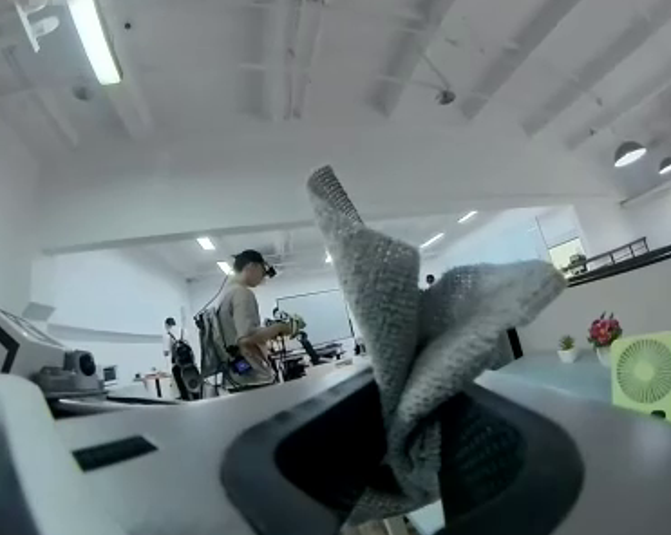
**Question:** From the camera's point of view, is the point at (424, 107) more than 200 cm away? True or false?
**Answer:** true

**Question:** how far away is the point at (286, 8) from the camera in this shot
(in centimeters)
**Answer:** Depth: 155 cm.

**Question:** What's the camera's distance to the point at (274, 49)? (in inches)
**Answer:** Looks like 76 in.

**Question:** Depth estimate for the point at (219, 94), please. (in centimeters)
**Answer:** Its depth is about 251 cm.

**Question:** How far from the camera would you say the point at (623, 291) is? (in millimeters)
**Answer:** Estimated at 536 mm.

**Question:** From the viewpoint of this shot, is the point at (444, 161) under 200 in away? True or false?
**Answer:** true

